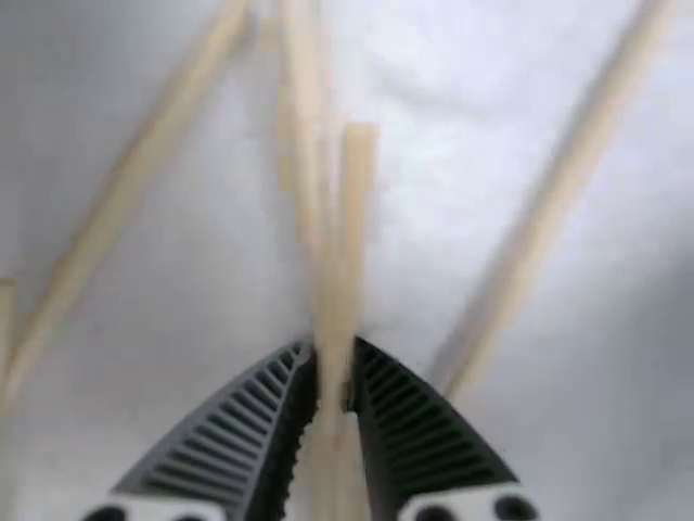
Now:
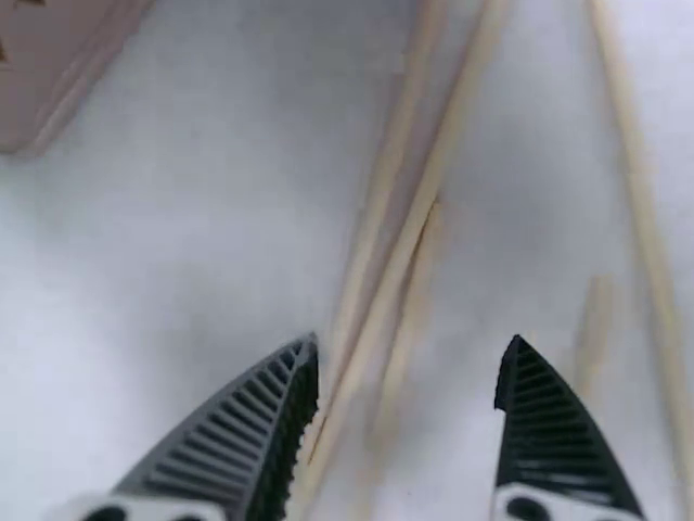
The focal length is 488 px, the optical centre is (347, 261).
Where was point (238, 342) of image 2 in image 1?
out of view
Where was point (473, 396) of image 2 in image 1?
hidden
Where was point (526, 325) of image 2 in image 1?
hidden
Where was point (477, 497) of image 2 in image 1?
out of view
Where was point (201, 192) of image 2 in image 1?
out of view
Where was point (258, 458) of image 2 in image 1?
on the gripper
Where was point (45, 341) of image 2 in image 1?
out of view
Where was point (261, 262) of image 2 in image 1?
out of view
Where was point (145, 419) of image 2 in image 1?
out of view
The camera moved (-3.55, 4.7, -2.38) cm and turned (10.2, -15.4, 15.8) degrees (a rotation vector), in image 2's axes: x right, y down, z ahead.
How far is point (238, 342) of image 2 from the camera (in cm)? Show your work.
Same point in image 1: out of view, so can't triangulate
Estimated depth ~ 16.8 cm
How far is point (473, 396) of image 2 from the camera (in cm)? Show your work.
Same point in image 1: hidden, so can't triangulate
Estimated depth ~ 16.0 cm
